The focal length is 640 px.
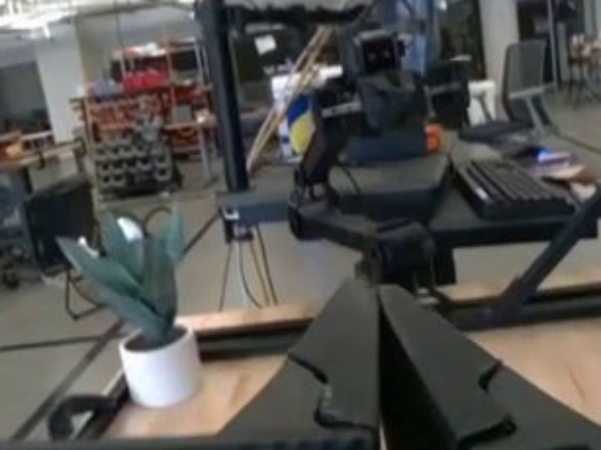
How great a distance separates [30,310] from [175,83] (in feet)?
7.34

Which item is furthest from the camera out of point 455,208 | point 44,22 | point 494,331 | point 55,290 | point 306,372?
point 44,22

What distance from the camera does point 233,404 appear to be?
762 millimetres

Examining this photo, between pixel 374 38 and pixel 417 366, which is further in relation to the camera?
pixel 374 38

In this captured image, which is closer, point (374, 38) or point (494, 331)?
point (374, 38)

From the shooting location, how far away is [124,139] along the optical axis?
484.0cm

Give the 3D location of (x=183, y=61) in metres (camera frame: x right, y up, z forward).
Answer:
(-0.911, 1.282, 4.951)

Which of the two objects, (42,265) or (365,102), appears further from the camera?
(42,265)

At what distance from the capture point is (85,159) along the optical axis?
479.4 cm

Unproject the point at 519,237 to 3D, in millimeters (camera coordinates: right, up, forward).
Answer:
(376, -21, 1070)

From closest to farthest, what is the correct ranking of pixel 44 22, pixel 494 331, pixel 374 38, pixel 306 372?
pixel 306 372 < pixel 374 38 < pixel 494 331 < pixel 44 22

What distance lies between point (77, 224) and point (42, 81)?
1.47m

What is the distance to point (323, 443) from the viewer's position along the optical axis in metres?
0.04

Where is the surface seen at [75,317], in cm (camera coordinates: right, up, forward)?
(-108.8, -44.9, 313.7)

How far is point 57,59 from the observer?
4.90 meters

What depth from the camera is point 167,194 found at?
195.87 inches

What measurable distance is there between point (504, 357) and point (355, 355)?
74.2cm

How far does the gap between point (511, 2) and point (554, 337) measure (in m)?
4.18

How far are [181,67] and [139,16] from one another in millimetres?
507

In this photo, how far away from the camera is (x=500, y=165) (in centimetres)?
136.7

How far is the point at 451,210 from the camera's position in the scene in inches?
46.78

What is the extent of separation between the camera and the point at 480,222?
1106 millimetres

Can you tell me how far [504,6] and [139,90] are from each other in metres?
2.77
